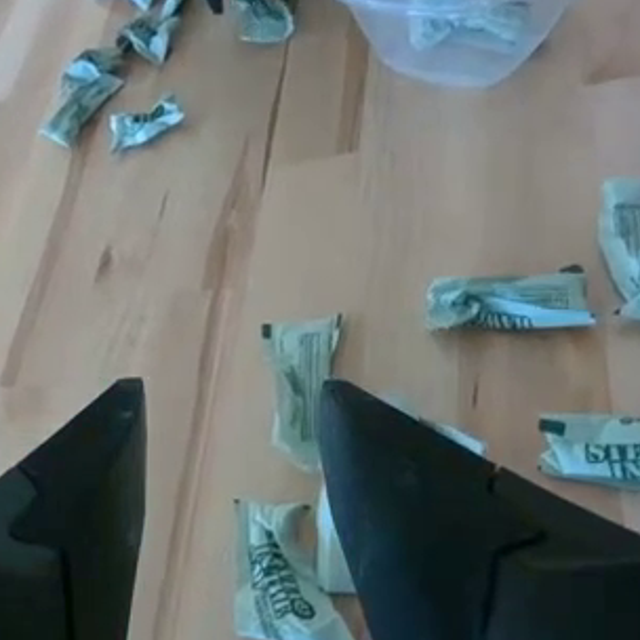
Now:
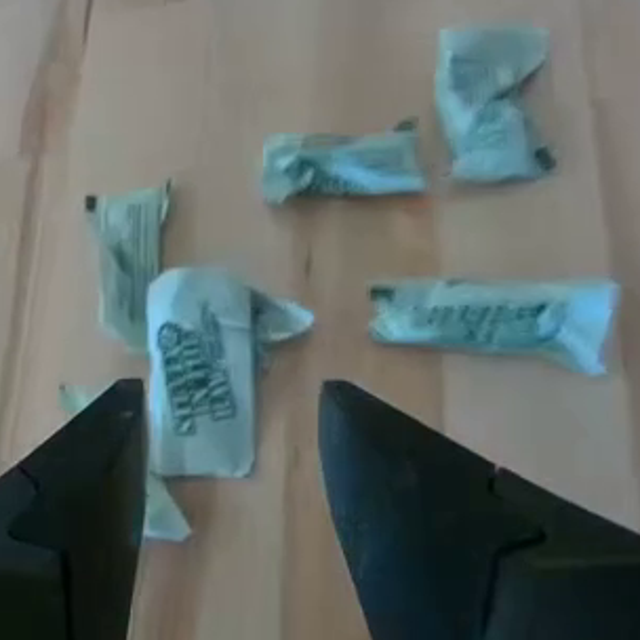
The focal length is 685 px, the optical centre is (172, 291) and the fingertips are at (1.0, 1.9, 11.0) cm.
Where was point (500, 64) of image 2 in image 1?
out of view
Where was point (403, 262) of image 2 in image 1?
[573, 397]
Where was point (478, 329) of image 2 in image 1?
out of view
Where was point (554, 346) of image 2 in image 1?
out of view
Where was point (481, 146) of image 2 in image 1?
out of view
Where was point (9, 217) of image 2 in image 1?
[191, 342]
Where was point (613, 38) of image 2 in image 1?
out of view
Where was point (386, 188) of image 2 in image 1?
[553, 323]
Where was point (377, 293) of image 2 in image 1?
[547, 427]
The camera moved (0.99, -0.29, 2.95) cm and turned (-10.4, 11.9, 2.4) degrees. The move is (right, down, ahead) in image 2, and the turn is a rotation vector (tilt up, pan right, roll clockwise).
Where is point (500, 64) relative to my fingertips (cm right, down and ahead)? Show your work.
In image 1: out of view, so can't triangulate
Depth ≈ 21.1 cm
Right of the camera = (x - centre x) * depth / focal length = (500 - 172) * 21.1 / 685 = 10.1 cm
Down from the camera = (y - centre y) * depth / focal length = (64 - 291) * 21.1 / 685 = -7.0 cm
From the fingertips = (right, down, depth) - fingertips = (10.1, -7.0, 21.1) - (1.0, 1.9, 11.0) = (9.1, -8.9, 10.1) cm
If I closed now, would that point be between the fingertips? no
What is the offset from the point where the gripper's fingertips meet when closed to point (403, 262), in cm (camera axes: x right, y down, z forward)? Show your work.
In image 1: (573, 397)
Lens distortion: small
Without the rotation = (573, 397) rotated by (10.4, -11.9, -2.4) degrees = (399, 255)
Disparity in y = 255 - 262 = -7 px, too small to triangulate
Depth ≈ 21.7 cm
Right of the camera = (x - centre x) * depth / focal length = (403 - 172) * 21.7 / 685 = 7.3 cm
Down from the camera = (y - centre y) * depth / focal length = (262 - 291) * 21.7 / 685 = -0.9 cm
From the fingertips = (right, down, depth) - fingertips = (7.3, -0.9, 21.7) - (1.0, 1.9, 11.0) = (6.3, -2.8, 10.7) cm
If I closed now, would that point be between the fingertips? no
